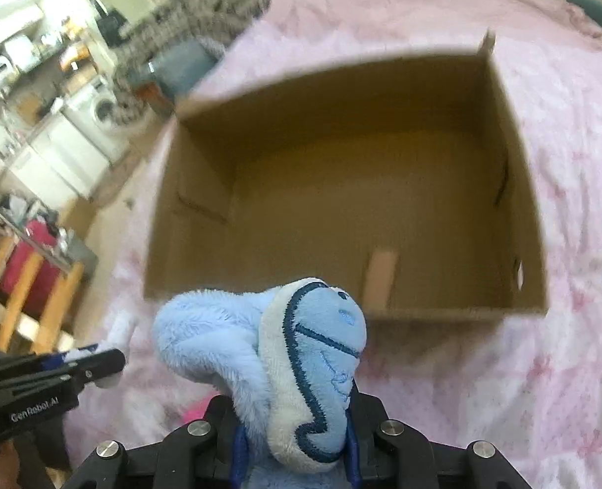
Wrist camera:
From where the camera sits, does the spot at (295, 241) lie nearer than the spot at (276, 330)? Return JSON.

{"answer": false}

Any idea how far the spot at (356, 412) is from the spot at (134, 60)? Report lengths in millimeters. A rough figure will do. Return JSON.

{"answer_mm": 1100}

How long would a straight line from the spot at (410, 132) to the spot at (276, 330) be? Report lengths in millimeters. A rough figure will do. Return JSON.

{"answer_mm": 261}

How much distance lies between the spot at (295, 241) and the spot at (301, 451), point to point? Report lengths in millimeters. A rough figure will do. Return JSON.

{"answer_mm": 239}

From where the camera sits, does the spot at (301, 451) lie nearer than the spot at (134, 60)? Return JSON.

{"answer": true}

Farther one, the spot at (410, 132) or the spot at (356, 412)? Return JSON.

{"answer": "spot at (410, 132)"}

